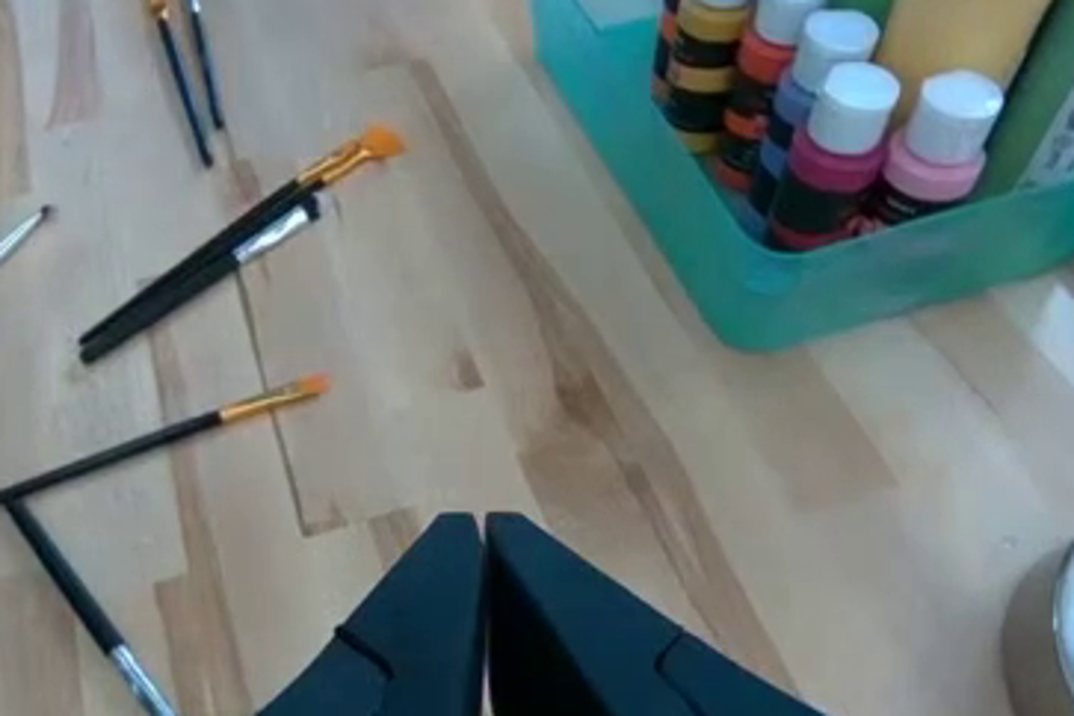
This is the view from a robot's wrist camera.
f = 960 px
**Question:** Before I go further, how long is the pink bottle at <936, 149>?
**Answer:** About 0.051 meters.

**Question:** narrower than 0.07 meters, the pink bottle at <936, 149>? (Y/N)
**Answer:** Y.

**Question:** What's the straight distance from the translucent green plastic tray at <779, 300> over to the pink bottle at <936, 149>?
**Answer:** About 0.073 meters.

